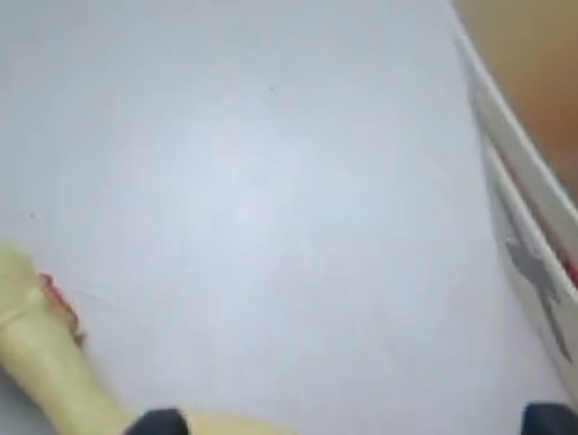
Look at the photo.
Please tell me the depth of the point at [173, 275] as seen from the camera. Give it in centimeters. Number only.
40.4

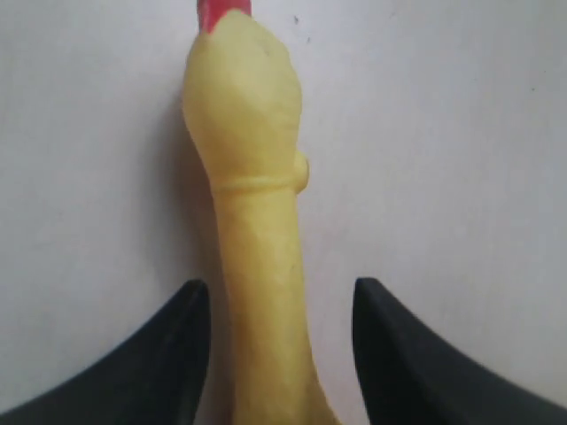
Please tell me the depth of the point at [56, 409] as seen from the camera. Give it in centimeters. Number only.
6.2

